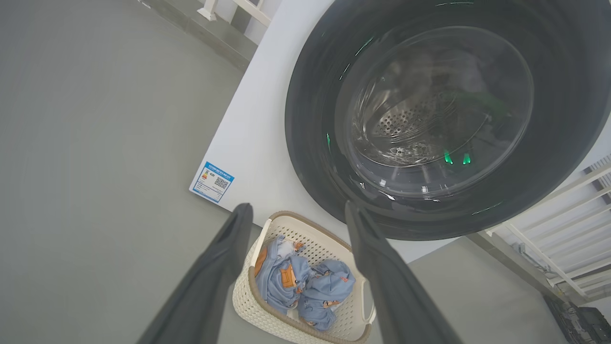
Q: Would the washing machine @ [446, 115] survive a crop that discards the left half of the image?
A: Yes.
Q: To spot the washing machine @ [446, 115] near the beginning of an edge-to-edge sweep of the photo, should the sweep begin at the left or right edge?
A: Right.
